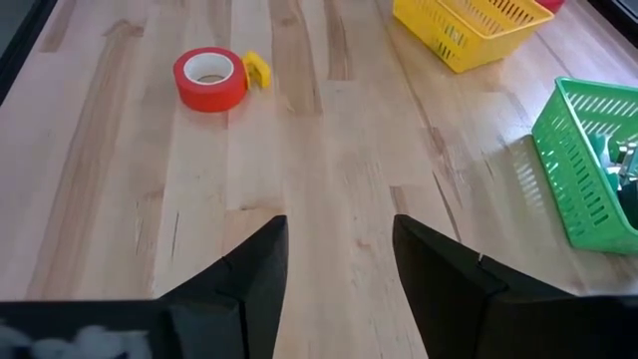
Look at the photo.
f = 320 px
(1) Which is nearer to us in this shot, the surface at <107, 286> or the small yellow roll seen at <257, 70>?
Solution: the surface at <107, 286>
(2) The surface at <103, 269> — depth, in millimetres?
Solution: ~210 millimetres
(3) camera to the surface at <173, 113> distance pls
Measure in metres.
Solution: ~0.286 metres
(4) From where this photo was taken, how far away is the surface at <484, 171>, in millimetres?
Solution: ~291 millimetres
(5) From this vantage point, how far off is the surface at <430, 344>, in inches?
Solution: ~3.2 inches
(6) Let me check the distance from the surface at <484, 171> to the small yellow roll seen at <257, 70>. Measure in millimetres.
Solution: ~228 millimetres
